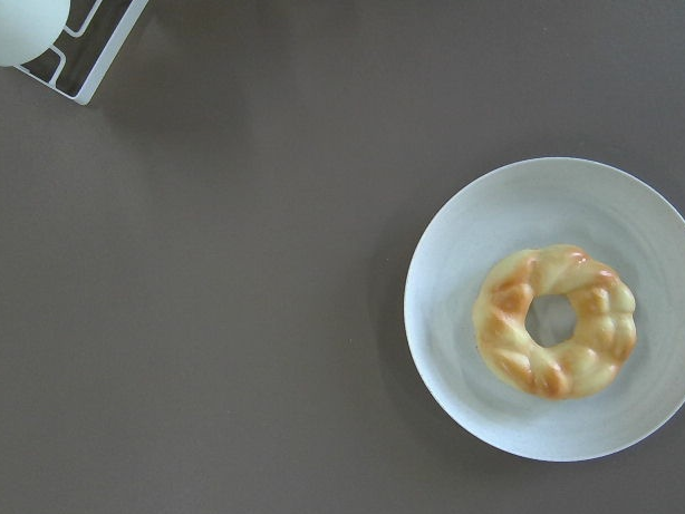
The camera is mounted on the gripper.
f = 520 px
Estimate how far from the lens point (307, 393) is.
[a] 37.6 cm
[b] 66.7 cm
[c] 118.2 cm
[a]

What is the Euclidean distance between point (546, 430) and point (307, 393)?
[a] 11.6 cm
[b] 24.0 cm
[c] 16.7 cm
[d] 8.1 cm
[c]

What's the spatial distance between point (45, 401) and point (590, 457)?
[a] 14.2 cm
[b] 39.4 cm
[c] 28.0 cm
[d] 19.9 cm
[b]

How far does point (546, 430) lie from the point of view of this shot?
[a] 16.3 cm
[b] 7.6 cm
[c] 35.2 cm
[c]

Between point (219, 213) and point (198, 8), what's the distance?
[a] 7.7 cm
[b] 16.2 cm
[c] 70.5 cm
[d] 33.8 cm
[b]

